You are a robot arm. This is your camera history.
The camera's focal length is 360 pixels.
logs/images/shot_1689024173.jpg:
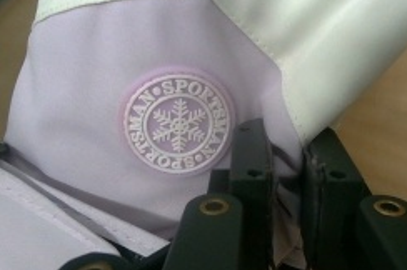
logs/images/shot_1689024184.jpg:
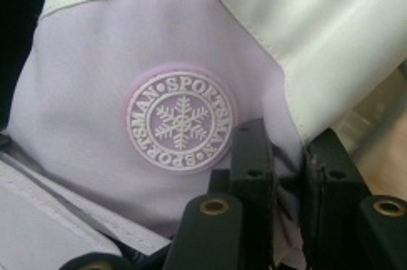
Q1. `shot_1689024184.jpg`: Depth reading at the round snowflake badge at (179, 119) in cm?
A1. 8.6

